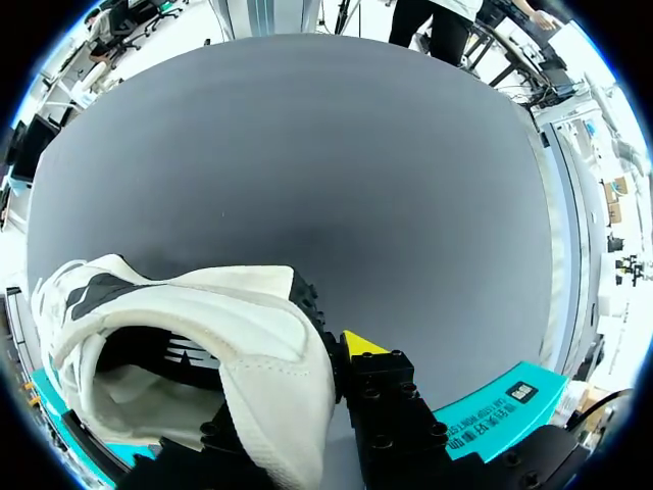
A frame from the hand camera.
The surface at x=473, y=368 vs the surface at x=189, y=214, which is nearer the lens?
the surface at x=189, y=214
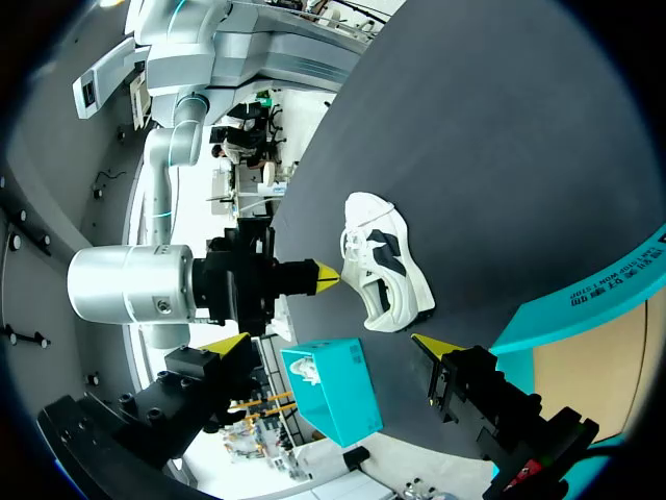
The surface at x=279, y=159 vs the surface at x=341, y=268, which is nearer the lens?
the surface at x=341, y=268
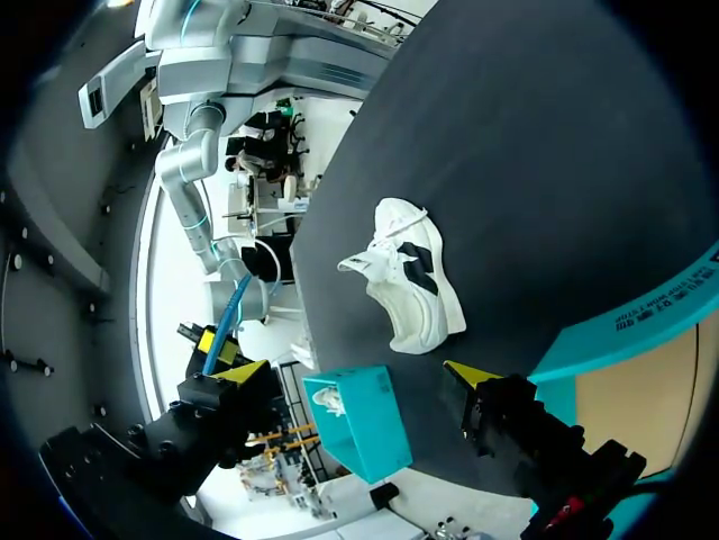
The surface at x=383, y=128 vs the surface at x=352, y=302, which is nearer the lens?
the surface at x=383, y=128
